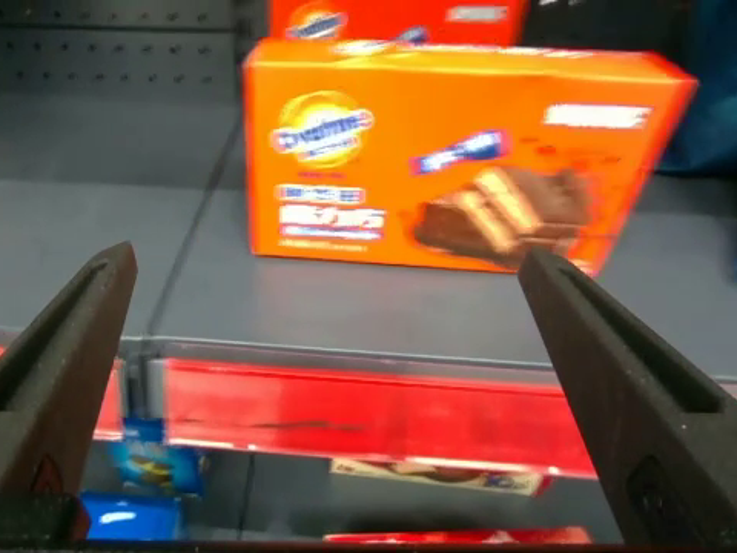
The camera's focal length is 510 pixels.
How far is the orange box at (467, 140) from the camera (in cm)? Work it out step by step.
True size ≈ 11.2 cm
Edges: (462, 268), (471, 47)
Size in the image = sqrt((471 - 462)^2 + (268 - 47)^2) = 221 px
Depth = focal length * true size / size in the image = 510 * 11.2 / 221 = 25.8 cm
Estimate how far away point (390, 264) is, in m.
0.283
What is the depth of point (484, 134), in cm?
23.7
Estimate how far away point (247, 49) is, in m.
0.449
